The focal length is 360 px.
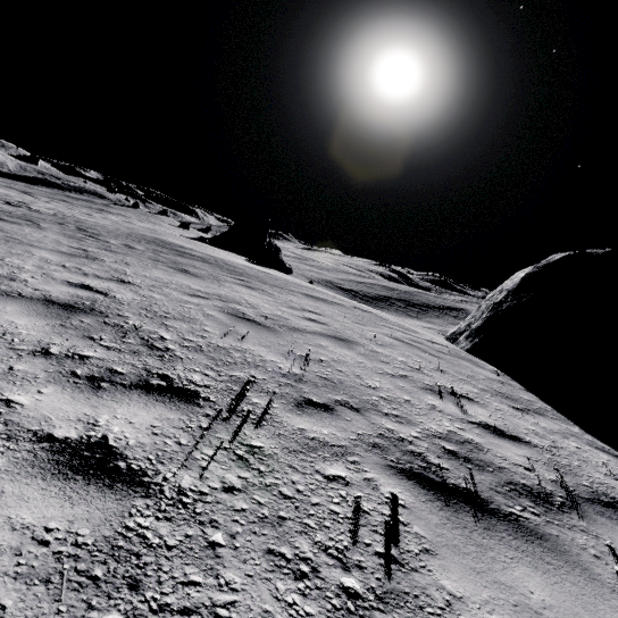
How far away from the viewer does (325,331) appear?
6.87 meters

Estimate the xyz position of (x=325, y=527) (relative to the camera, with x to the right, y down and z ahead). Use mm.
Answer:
(86, 1156, 1952)

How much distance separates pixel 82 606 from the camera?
124cm

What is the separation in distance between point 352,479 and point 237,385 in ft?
4.77

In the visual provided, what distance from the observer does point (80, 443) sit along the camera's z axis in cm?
202

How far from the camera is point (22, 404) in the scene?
7.21 ft

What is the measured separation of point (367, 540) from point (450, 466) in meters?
1.48

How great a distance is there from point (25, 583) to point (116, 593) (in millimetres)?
296

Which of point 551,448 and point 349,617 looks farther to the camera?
point 551,448

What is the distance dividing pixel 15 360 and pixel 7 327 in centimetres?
76

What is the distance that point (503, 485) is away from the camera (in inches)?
121

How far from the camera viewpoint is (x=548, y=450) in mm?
4145

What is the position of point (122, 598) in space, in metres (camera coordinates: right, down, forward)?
(-0.66, 1.02, 1.30)

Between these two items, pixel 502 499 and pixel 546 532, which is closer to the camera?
pixel 546 532

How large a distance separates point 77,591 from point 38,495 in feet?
1.74

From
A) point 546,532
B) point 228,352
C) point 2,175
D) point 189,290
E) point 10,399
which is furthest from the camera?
point 2,175

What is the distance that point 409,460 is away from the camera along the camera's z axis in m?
3.01

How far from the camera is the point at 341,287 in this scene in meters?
68.1

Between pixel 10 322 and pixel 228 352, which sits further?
pixel 228 352

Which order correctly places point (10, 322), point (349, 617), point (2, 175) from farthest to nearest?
point (2, 175)
point (10, 322)
point (349, 617)

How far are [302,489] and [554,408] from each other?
671cm

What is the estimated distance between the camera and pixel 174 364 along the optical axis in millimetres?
3539

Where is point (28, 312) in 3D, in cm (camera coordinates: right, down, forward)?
(-288, 4, 372)
